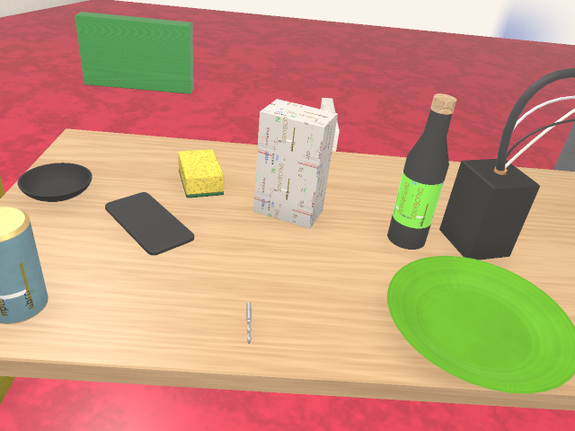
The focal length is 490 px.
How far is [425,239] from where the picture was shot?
2.486 ft

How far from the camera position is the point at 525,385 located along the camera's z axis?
533 mm

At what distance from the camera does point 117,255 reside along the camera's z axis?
68.1cm

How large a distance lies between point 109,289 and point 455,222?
51.2cm

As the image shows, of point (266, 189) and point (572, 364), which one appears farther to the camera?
point (266, 189)

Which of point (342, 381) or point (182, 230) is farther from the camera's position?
point (182, 230)

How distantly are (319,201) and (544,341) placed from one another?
1.196 ft

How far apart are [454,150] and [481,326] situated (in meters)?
2.114

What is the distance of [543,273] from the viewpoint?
73.6 centimetres

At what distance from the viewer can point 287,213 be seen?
0.778m

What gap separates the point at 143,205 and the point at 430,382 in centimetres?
49.1

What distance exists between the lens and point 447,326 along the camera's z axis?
619 mm

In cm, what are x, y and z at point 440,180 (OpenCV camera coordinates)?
(21.6, -4.9, 69.5)

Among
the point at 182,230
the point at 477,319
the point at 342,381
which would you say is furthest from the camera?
the point at 182,230

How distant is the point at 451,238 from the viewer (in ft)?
2.544

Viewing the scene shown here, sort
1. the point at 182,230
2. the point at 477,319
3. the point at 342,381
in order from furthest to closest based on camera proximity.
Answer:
the point at 182,230
the point at 477,319
the point at 342,381

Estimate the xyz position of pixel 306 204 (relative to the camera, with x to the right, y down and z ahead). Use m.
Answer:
(0.030, -0.017, 0.755)

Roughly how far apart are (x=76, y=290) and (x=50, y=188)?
25.8 centimetres

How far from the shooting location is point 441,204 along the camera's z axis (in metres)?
0.880

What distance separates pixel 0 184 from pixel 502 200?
100.2cm

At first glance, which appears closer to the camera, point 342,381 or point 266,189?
point 342,381

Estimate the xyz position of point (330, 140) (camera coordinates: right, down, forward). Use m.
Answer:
(0.063, -0.112, 0.732)

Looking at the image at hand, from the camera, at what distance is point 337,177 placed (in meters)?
0.928
